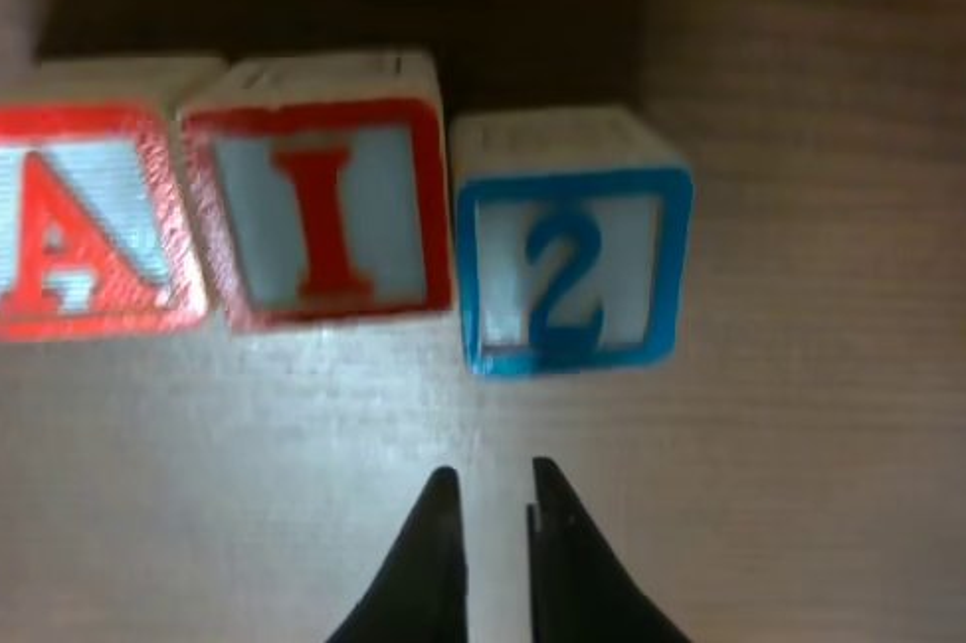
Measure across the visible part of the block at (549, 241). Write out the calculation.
Physical size ≈ 3.0 cm
Opposite edges: (455, 248), (687, 233)
Size in pixels = sqrt((687 - 455)^2 + (248 - 233)^2) = 232 px
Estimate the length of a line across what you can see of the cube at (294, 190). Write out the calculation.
Physical size ≈ 3.0 cm
Opposite edges: (195, 202), (445, 174)
Size in pixels = sqrt((445 - 195)^2 + (202 - 174)^2) = 252 px
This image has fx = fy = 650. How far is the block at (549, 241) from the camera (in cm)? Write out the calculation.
Distance from the camera = focal length * physical size / size in pixels = 650 * 3.0 / 232 = 8.4 cm
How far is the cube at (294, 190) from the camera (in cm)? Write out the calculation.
Distance from the camera = focal length * physical size / size in pixels = 650 * 3.0 / 252 = 7.7 cm
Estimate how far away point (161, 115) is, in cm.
7.2
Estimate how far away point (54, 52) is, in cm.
9.4
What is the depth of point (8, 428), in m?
0.126
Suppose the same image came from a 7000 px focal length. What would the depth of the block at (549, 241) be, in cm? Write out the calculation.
Distance from the camera = focal length * physical size / size in pixels = 7000 * 3.0 / 232 = 90.5 cm
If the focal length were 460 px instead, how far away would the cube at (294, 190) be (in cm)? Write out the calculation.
Distance from the camera = focal length * physical size / size in pixels = 460 * 3.0 / 252 = 5.5 cm
